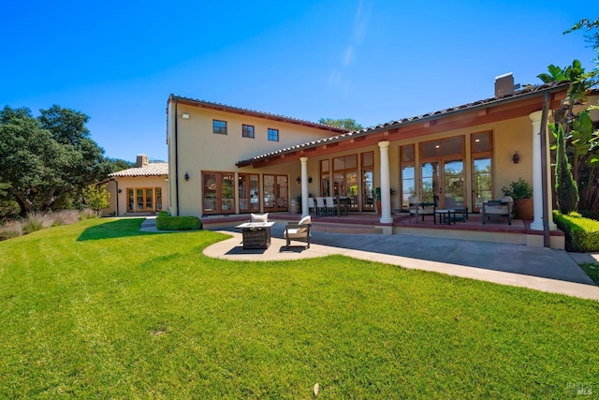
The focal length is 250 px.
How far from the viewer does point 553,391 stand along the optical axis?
5.79 feet

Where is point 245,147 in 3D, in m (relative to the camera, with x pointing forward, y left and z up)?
(13.28, 2.88, 2.80)

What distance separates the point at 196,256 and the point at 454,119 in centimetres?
696

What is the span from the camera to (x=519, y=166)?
7781mm

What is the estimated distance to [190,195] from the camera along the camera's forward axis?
1174cm

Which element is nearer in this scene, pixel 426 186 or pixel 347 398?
pixel 347 398

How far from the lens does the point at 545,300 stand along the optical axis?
2.97 metres

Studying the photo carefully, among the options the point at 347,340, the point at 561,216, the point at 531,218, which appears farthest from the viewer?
the point at 531,218

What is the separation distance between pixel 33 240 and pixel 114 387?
10.8m

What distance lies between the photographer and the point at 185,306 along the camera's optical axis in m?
3.21

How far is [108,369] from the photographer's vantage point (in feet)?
7.03

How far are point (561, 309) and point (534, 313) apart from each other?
342mm

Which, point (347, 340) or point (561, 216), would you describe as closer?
point (347, 340)

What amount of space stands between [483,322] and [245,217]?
10.7m

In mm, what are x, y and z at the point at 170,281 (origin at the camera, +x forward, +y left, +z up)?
(4141, 2144, -1356)

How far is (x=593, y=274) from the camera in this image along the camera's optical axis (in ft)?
12.6

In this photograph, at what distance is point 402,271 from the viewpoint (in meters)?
4.23

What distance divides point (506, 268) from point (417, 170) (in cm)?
606

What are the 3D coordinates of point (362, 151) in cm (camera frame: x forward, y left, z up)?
(1159, -295, 227)

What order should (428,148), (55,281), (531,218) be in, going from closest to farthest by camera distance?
(55,281), (531,218), (428,148)

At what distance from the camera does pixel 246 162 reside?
12414 mm

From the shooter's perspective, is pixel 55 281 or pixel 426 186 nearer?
pixel 55 281

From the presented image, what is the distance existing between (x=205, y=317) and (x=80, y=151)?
24631mm
